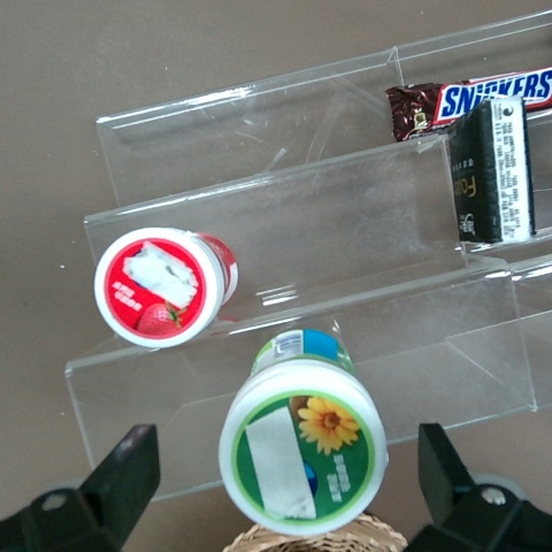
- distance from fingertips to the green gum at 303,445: 1.6 centimetres
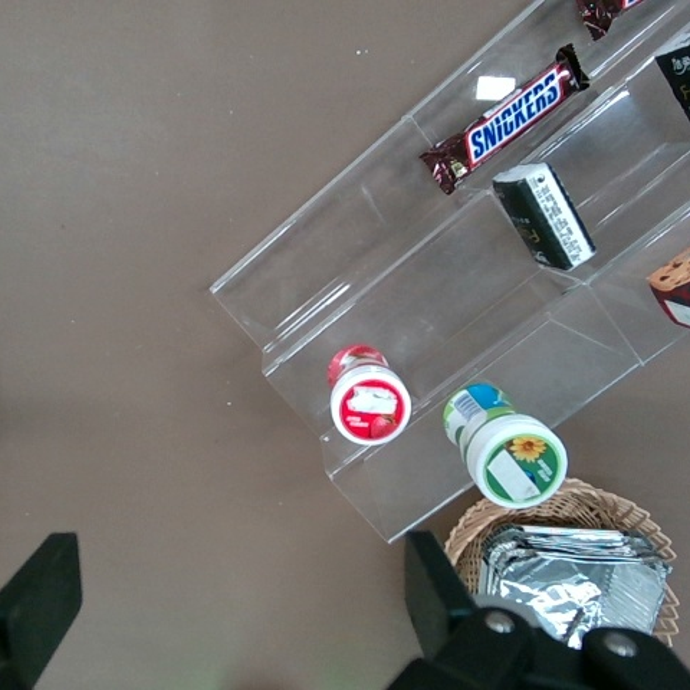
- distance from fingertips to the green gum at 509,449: 21.9 centimetres
